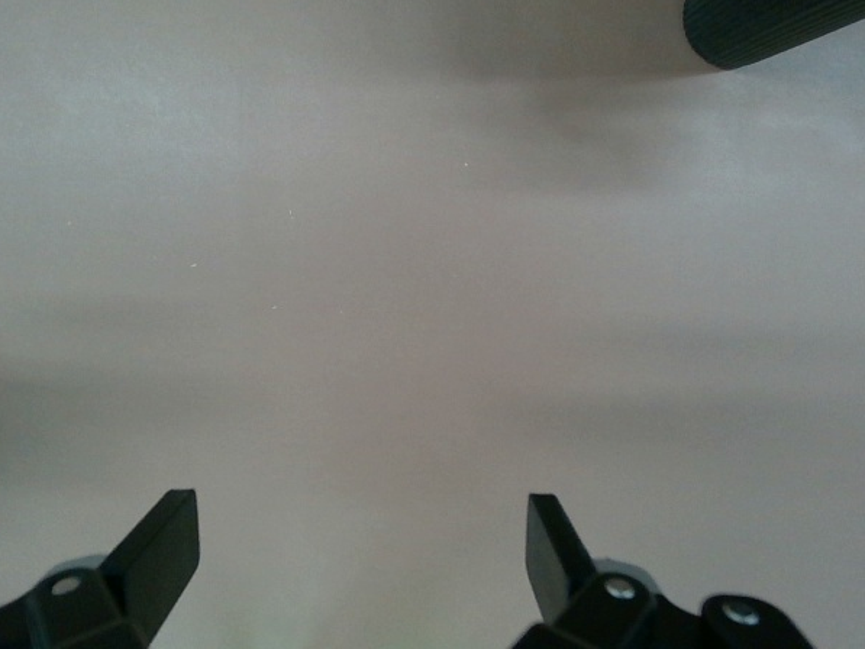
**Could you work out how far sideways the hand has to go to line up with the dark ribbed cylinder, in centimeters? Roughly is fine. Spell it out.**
Right: twenty-five centimetres.

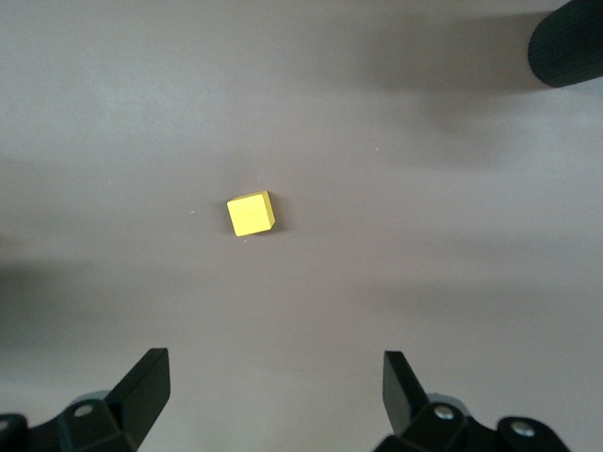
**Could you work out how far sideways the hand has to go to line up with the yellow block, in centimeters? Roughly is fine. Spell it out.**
Left: six centimetres.

